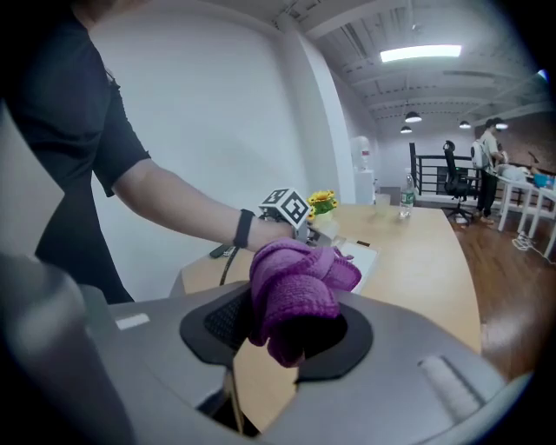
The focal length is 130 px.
[request] distance from the bunched purple cloth at (294, 291) to the point at (214, 277) (cm)? A rough figure will do.
[reply] 52 cm.
[request] Depth reading at the bunched purple cloth at (294, 291) (cm)? A rough figure will do.
[reply] 6 cm.
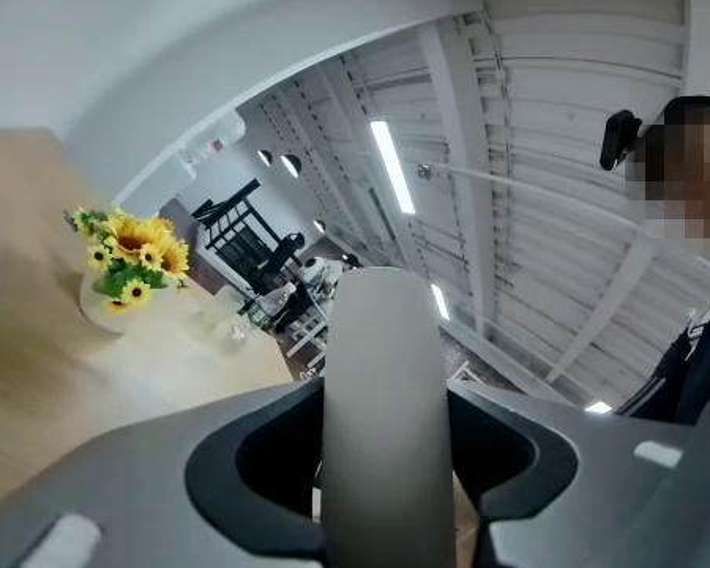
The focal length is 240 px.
[request] distance from the handset at (381, 393) to the point at (508, 76) (cm)? A rough figure will do.
[reply] 229 cm.
[request] Depth reading at the handset at (381, 393) (cm)? A rough figure will do.
[reply] 10 cm.
